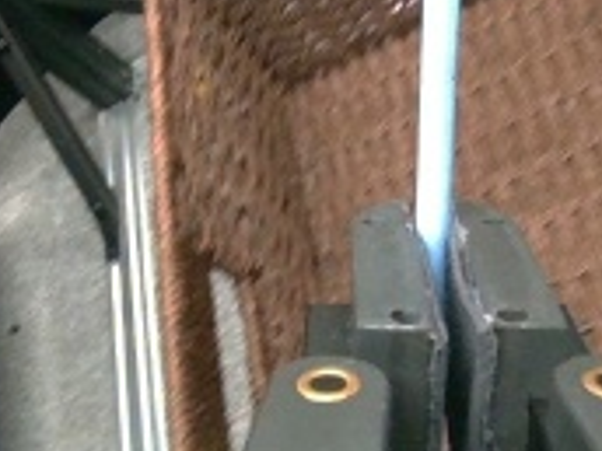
How far is pixel x=117, y=218 from me, looking through this camera in feet? No need to be exact.
4
Tell me the distance from the camera to pixel x=29, y=323. In feet, please. No need to be exact.
4
What's the camera depth reading for pixel x=271, y=326 in feet? No need to be exact.
1
What distance is pixel x=5, y=43 from the camera at in feet? No need to be exact.
4
Estimate the camera's range to pixel x=36, y=263. In feet, please. No need to be exact.
4
Quick check: how far is pixel x=383, y=435 from pixel x=36, y=263 in feet? No need to be exact.
4
Between pixel x=5, y=43 and pixel x=271, y=326, how far is it in feet? No need to be exact.
4
